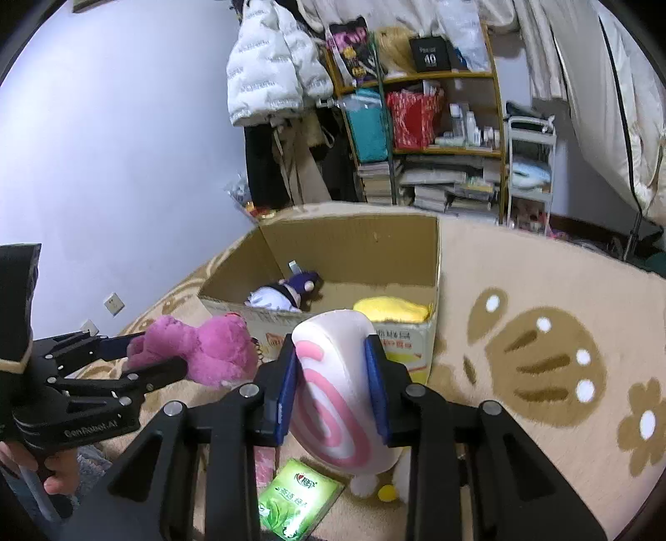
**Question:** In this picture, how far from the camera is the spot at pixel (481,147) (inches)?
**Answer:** Around 32in.

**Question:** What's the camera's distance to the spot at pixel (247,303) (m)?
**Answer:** That's 0.33m.

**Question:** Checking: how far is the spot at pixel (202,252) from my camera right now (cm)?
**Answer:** That's 124cm.

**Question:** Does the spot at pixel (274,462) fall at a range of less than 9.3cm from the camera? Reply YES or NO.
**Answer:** NO

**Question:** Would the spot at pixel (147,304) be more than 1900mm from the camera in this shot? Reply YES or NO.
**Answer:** NO

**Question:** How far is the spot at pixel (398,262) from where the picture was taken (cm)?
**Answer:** 31cm or so.

